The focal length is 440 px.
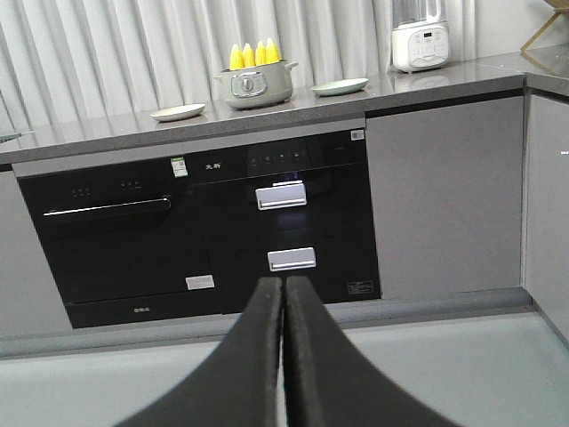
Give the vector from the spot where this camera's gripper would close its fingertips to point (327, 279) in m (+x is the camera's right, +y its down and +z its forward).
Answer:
(0.151, 0.256, 1.443)

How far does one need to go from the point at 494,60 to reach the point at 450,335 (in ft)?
3.37

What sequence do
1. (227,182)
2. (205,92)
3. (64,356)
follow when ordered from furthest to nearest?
(205,92)
(64,356)
(227,182)

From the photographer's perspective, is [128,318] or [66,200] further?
[128,318]

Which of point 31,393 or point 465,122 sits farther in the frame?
point 31,393

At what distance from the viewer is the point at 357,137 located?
137.0 centimetres

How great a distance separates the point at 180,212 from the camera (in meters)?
1.50

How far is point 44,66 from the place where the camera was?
6.533 ft

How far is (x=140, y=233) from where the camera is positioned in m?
1.54

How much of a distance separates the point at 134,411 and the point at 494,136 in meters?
1.40

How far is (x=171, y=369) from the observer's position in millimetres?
1551

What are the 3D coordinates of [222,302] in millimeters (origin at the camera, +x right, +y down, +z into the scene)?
(-230, 380, 1628)

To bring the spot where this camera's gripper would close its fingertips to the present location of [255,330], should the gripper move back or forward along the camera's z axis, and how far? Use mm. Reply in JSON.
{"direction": "back", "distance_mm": 33}

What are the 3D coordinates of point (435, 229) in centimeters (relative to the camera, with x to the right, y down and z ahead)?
(49.7, 10.1, 146.3)

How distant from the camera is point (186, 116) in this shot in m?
1.51

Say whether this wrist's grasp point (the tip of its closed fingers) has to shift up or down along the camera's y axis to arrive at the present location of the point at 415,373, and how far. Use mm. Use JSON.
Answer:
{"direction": "down", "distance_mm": 501}

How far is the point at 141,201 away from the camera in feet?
4.89

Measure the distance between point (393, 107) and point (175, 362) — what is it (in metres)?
1.15

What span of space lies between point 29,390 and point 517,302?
1747mm

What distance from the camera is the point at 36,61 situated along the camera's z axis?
201.6 centimetres

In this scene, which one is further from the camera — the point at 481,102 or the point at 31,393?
the point at 31,393

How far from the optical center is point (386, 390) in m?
0.07

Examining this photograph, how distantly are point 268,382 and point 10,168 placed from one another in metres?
1.69

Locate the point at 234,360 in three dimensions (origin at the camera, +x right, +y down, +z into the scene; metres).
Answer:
(-0.009, 0.028, 0.076)

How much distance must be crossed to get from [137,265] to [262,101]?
73.7 centimetres

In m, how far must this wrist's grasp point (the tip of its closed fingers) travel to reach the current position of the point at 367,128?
1.28

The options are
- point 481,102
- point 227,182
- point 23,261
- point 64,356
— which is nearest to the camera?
point 481,102
